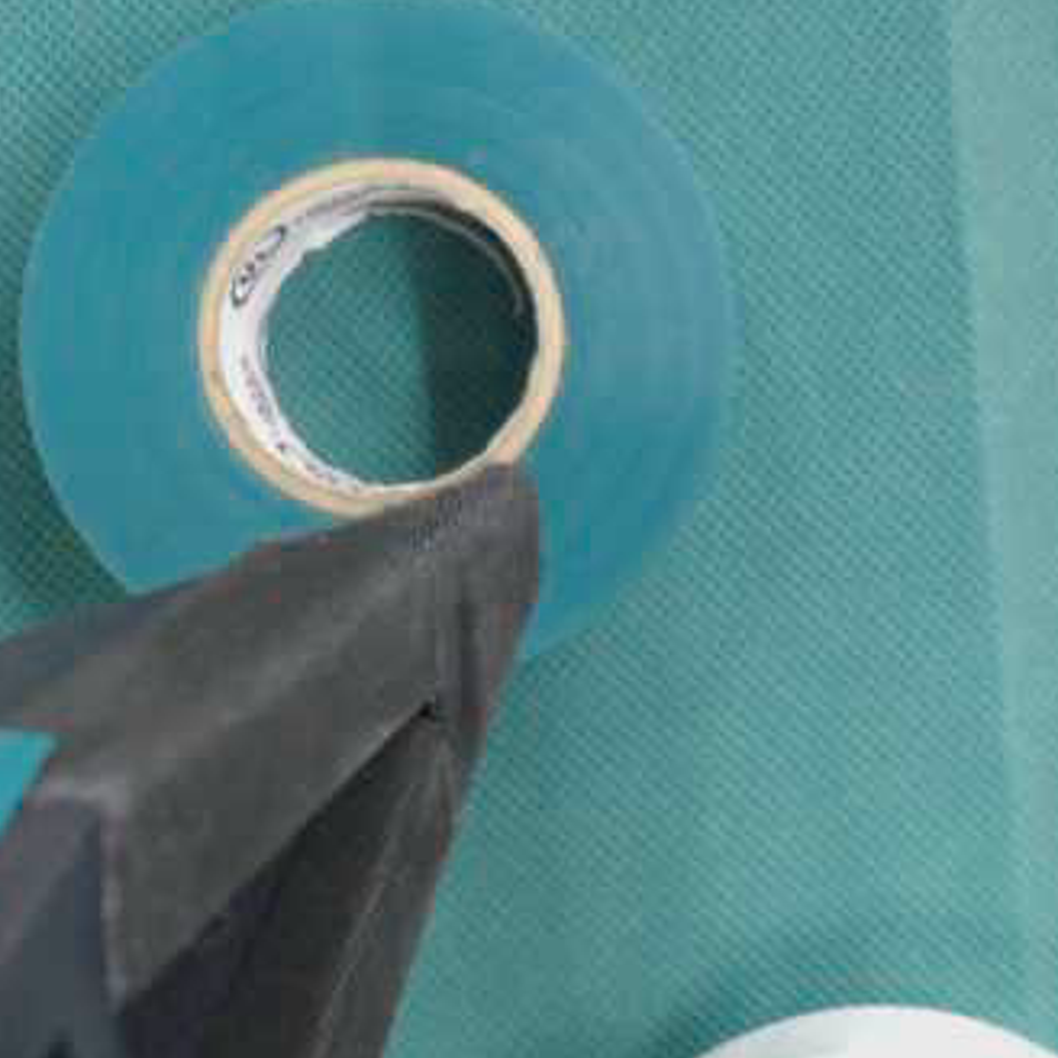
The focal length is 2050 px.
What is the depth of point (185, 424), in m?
0.207
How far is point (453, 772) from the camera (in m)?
0.147
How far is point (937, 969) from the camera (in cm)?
22.7
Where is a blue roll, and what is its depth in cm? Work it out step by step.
Position in the image: (327, 111)
Edges: (33, 253), (734, 362)
Size in the image = sqrt((734 - 33)^2 + (362 - 253)^2) = 709 px
Actual size: about 7.1 cm
Depth = focal length * actual size / size in the image = 2050 * 7.1 / 709 = 20.5 cm
